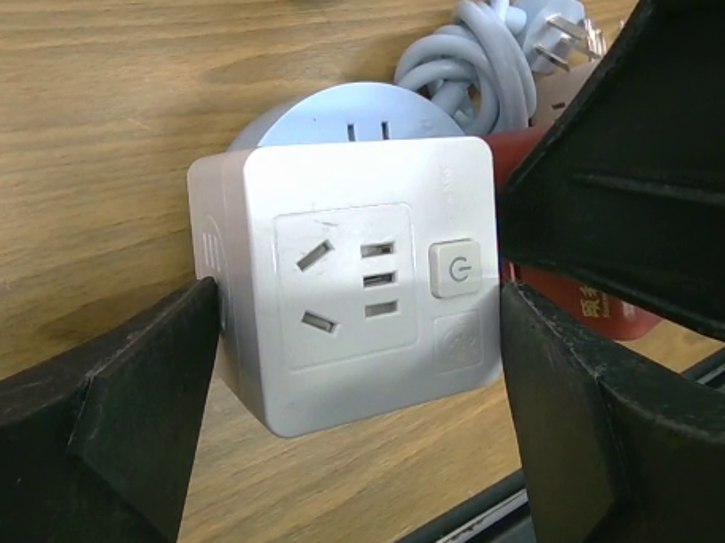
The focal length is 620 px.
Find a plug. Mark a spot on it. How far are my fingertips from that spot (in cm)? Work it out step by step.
Where the fingertips would meet: at (358, 292), depth ~ 14.9 cm
Plug: at (349, 254), depth ~ 12.6 cm
Forward = object depth - fingertip depth = 12.6 - 14.9 = -2.3 cm
Right of the fingertips ~ -0.1 cm
Down from the fingertips ~ -1.0 cm
Distance = sqrt(forward**2 + right**2 + down**2) = sqrt((-2.3)**2 + (-0.1)**2 + (-1.0)**2) = 2.5 cm
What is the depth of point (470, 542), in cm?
25.5
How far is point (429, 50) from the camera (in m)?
0.222
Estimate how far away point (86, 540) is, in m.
0.084
